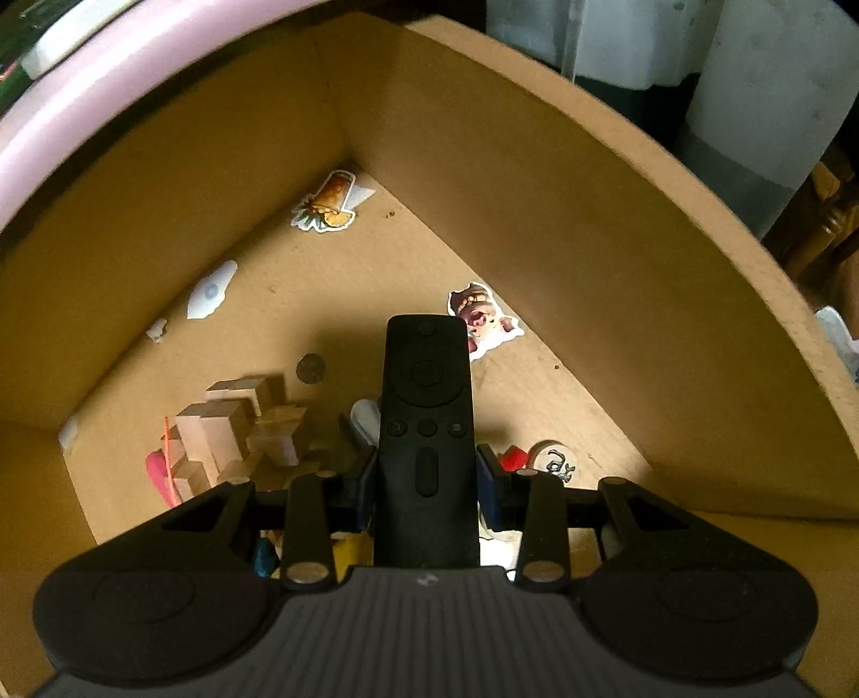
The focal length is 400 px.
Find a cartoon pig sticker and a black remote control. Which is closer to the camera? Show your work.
Cartoon pig sticker: at (483, 317), depth ≈ 22.8 cm
Black remote control: at (427, 414), depth ≈ 13.7 cm
Depths: 13.7 < 22.8
Closer: black remote control
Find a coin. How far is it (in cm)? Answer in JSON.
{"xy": [310, 368], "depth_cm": 22.6}
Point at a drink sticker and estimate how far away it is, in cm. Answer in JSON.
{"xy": [326, 204], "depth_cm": 25.5}
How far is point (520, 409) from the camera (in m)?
0.213
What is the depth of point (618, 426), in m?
0.205
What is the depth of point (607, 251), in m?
0.122
